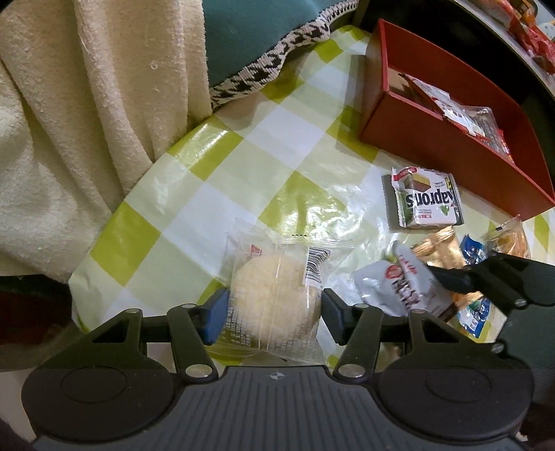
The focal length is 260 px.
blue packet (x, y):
(474, 252)
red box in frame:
yes
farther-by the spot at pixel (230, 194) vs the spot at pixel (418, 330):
14 centimeters
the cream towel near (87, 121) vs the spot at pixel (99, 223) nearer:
the cream towel near (87, 121)
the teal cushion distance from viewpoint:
15 centimeters
